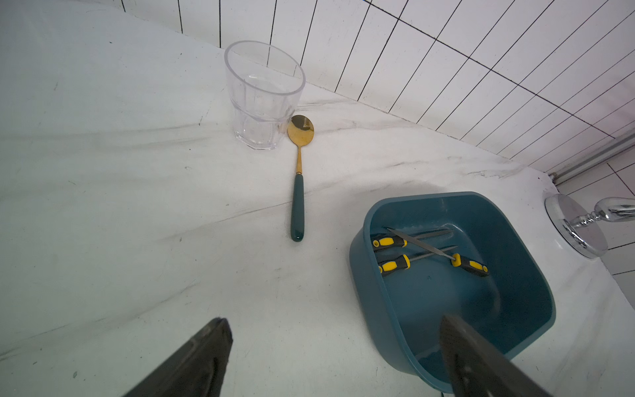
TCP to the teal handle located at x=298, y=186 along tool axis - 19.1 centimetres
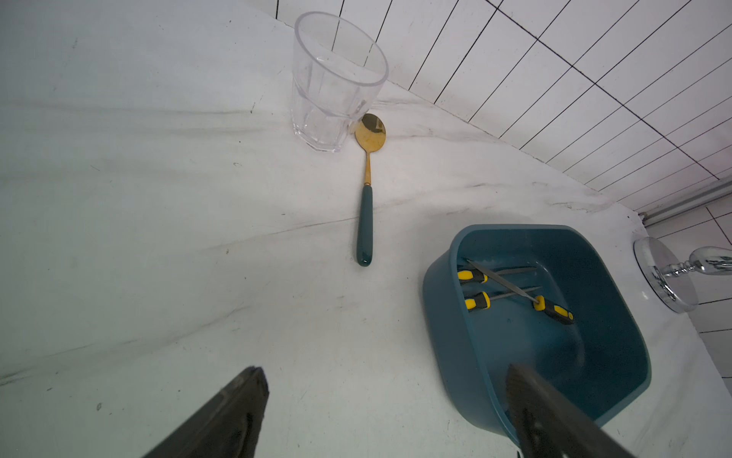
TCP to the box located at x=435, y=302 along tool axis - 11.1 centimetres
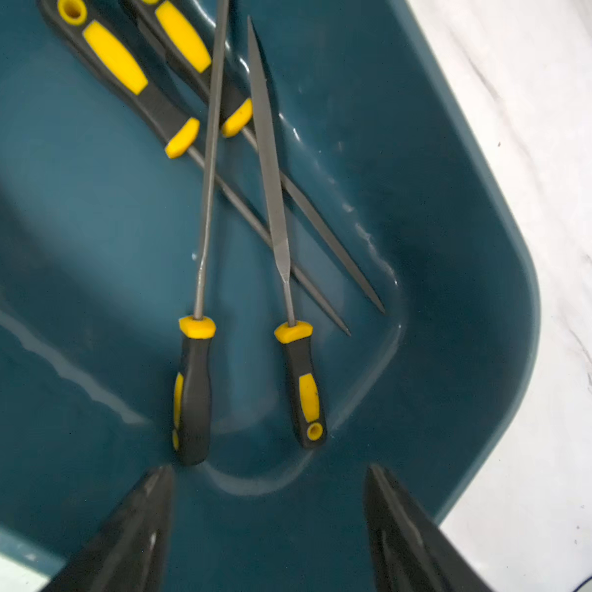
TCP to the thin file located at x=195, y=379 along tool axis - 4.5 centimetres
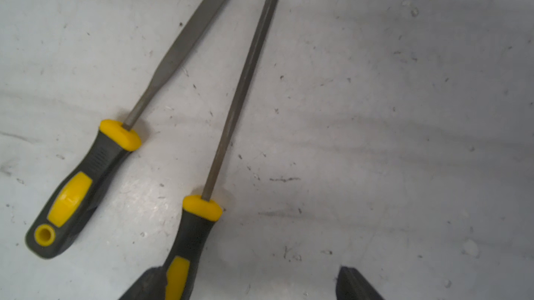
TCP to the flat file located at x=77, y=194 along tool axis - 1.8 centimetres
